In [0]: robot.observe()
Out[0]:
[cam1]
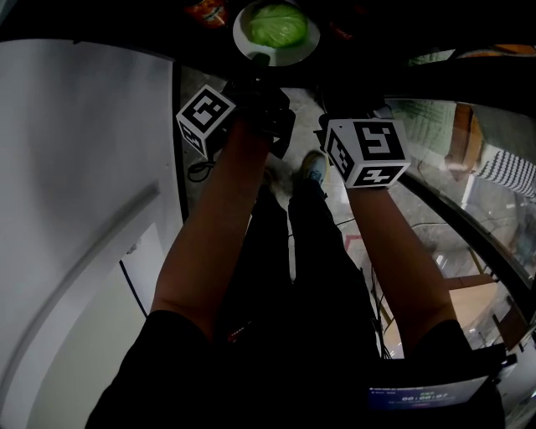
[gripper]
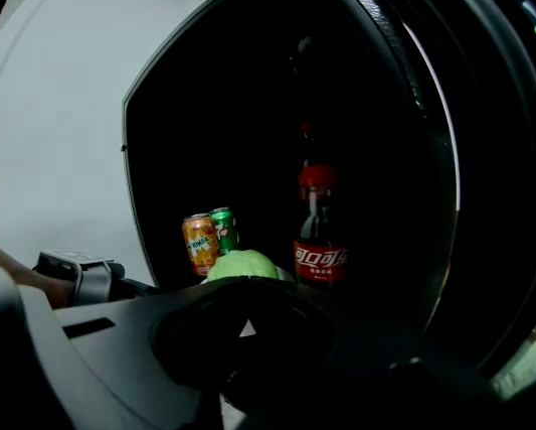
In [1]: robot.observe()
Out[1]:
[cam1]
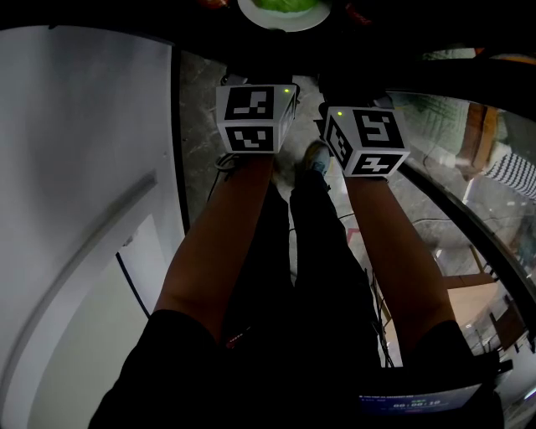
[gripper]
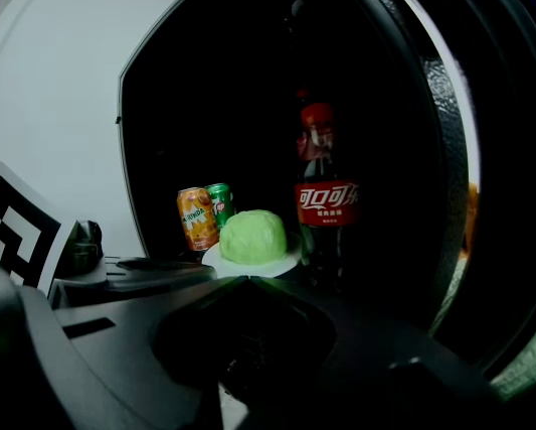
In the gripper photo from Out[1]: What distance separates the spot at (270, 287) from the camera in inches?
I'd estimate 3.7 inches.

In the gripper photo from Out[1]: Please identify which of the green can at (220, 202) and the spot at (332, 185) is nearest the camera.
That would be the spot at (332, 185).

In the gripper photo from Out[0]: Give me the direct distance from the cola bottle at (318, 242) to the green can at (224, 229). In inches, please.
About 8.9 inches, straight-line.

